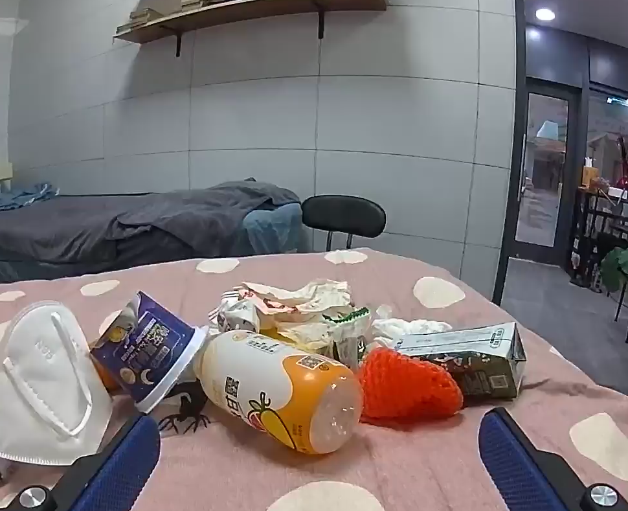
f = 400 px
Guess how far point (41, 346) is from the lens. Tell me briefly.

Roughly 0.21 m from the viewpoint.

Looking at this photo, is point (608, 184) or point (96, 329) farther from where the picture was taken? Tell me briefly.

point (608, 184)

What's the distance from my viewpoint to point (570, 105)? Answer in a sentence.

The depth is 3.58 m.

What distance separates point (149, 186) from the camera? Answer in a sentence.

Its depth is about 1.83 m.

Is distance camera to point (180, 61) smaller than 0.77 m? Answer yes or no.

no

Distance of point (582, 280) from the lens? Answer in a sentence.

Its depth is about 3.45 m.

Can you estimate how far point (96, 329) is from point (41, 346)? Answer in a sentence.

I get 0.23 m.

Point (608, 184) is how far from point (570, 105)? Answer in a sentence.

The distance is about 0.98 m.

